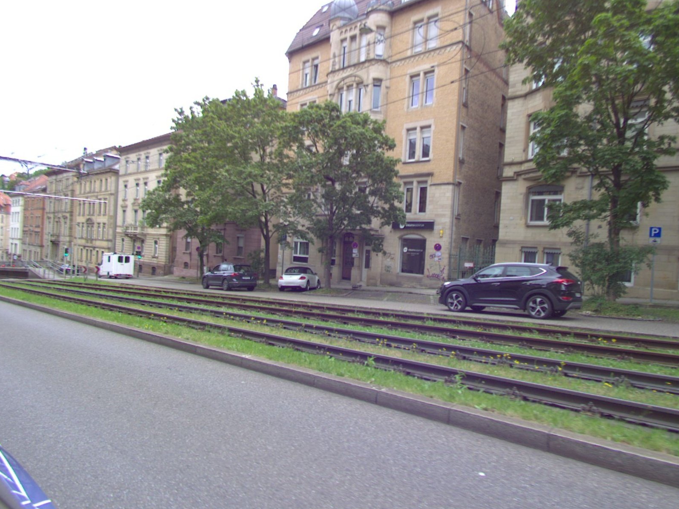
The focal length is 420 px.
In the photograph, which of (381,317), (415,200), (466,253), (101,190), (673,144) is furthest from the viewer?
(101,190)

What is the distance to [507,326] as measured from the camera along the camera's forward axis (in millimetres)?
9302

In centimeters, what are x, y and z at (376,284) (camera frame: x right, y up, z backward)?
(247, -190, -2797)

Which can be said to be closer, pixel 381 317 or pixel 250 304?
pixel 381 317

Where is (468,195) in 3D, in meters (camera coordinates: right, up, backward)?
(8.04, 3.57, -26.37)

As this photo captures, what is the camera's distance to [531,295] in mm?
12535

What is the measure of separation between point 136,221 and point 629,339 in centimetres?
5705

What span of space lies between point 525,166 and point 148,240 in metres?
44.9

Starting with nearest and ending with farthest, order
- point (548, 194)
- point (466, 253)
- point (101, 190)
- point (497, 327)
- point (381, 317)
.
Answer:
1. point (497, 327)
2. point (381, 317)
3. point (548, 194)
4. point (466, 253)
5. point (101, 190)

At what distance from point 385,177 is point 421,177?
6.77m

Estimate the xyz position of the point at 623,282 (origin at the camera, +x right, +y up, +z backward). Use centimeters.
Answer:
(970, -92, -1435)

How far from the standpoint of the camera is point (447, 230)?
25.0 metres

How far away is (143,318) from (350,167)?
1312 cm

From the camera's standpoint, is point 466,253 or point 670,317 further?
point 466,253

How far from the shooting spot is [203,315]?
11.6 m

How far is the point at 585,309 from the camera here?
11991 mm

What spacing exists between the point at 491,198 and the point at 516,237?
293 inches

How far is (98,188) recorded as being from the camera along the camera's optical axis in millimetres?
64023

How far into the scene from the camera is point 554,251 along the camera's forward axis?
69.2ft

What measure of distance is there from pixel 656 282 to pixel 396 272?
1360 cm

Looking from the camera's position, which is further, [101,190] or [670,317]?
[101,190]

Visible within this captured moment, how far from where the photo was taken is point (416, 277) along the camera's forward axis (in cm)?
2618

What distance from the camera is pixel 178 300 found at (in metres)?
16.3
